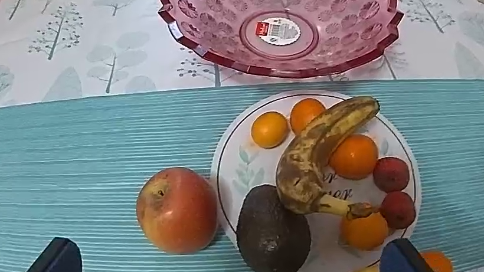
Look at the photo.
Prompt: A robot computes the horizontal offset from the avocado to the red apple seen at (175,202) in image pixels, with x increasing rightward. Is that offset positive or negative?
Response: negative

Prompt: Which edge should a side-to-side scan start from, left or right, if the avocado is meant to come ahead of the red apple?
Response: right

